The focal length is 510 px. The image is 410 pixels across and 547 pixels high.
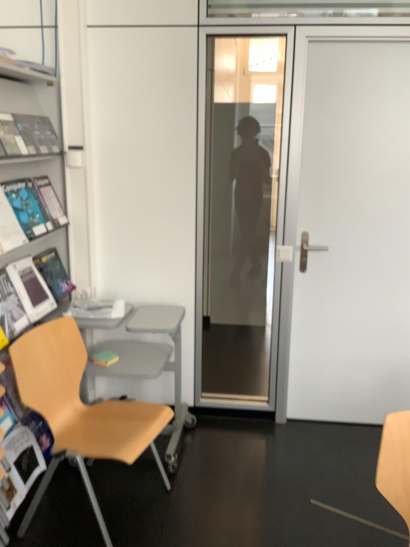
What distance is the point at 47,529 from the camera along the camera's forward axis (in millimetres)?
2195

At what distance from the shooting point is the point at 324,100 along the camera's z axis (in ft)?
8.46

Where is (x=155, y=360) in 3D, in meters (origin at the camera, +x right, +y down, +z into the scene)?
(-0.26, 0.45, 2.69)

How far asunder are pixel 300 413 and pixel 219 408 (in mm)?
477

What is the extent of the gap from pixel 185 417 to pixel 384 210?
1.51m

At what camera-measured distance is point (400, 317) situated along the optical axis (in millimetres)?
2824

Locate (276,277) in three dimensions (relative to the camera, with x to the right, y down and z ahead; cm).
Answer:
(39, 2, 279)

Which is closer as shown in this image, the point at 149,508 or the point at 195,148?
the point at 149,508

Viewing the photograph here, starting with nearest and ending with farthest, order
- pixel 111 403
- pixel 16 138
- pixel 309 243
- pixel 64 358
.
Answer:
pixel 16 138
pixel 64 358
pixel 111 403
pixel 309 243

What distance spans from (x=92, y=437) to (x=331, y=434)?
4.73 feet

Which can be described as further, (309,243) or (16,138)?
(309,243)

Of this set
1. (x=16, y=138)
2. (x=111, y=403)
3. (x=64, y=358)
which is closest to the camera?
(x=16, y=138)

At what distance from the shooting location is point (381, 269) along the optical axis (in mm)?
2771

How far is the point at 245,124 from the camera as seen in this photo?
4.13 metres

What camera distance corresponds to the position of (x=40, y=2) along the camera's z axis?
8.29ft

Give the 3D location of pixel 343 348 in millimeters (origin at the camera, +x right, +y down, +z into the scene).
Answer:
(780, 424, 2903)

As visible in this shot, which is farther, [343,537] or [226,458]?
[226,458]

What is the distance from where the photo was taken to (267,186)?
13.8 ft

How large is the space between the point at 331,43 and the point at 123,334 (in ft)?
5.87

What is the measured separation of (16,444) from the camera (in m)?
2.38

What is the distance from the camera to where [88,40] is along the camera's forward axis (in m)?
2.57

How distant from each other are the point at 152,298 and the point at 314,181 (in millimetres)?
1090

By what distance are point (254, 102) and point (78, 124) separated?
1866 millimetres
